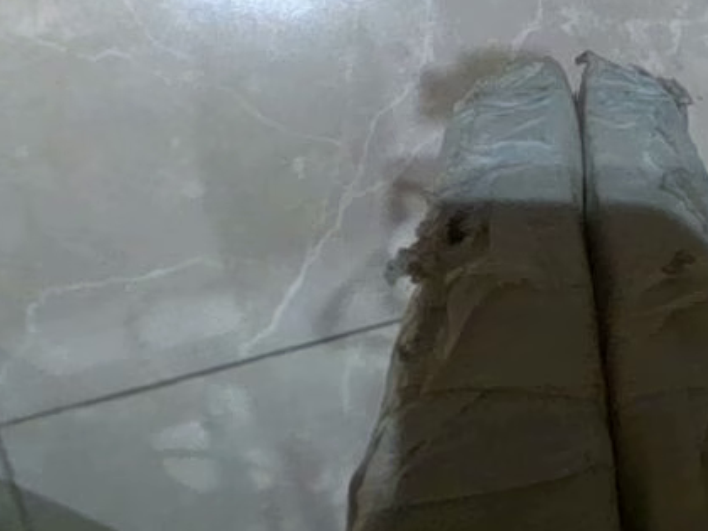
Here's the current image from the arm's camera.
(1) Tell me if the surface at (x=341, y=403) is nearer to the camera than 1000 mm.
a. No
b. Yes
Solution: b
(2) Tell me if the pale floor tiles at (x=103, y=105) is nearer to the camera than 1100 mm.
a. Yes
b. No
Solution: a
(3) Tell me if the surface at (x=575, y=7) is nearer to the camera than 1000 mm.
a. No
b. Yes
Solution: b
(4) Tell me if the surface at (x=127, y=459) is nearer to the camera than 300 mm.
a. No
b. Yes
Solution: a
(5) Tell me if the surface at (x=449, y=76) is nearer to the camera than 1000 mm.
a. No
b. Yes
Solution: b
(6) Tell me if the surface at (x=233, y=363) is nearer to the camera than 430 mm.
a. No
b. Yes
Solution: a
